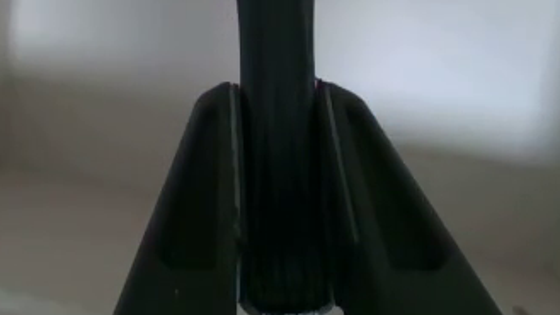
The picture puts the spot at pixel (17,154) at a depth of 13.4 inches.
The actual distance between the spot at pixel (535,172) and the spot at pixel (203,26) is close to 8.2 inches.
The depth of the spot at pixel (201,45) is 12.2 inches.
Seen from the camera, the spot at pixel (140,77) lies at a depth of 12.6 inches.
